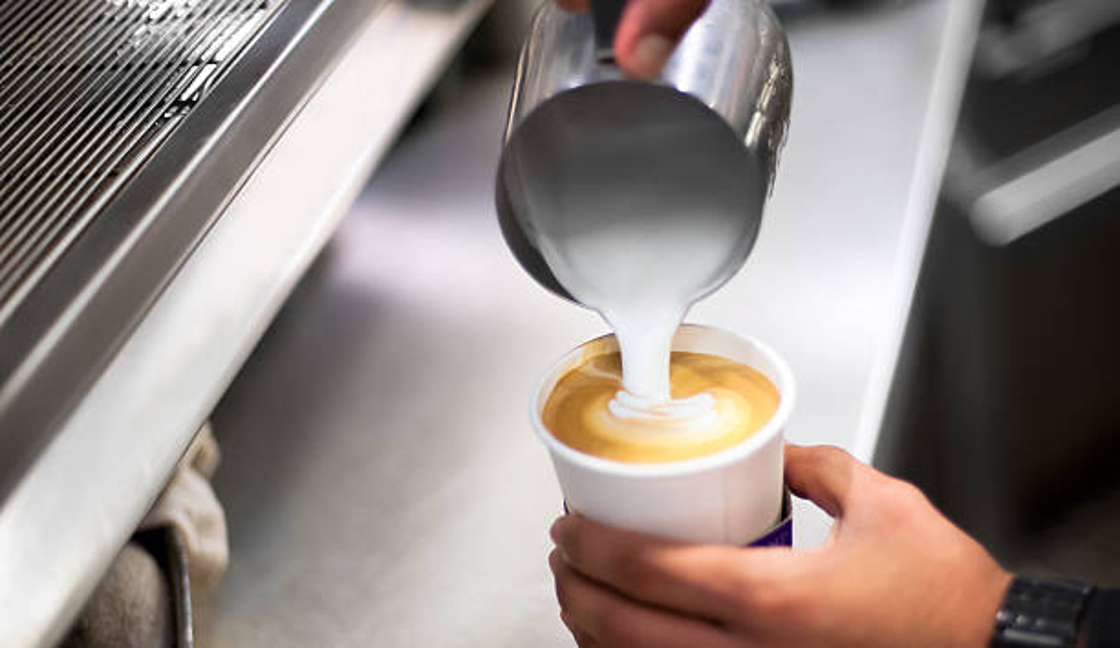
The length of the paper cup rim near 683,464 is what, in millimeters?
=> 82 mm.
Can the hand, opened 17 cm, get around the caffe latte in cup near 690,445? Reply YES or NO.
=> YES.
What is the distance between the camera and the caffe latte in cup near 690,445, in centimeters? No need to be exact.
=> 59 cm.
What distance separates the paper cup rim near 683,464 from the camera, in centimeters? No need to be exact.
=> 56 cm.
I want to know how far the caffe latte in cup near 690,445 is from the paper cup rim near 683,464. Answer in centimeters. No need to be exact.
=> 4 cm.
